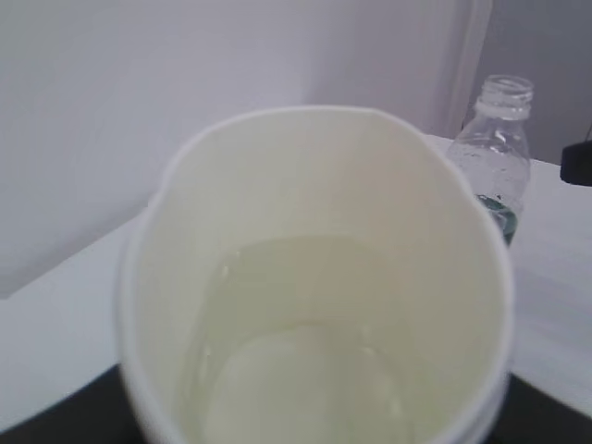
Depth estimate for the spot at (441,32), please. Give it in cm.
Looks like 114.5 centimetres.
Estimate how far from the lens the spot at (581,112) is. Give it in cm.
Close to 145.0 centimetres.
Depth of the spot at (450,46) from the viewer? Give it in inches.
Around 49.5 inches.
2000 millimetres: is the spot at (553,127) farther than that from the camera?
no
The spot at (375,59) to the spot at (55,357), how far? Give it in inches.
Estimated: 28.3 inches.
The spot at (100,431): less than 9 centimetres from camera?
yes
